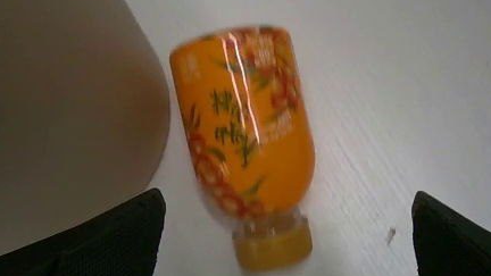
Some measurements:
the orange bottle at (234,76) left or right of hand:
left
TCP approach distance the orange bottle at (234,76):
0.068 m
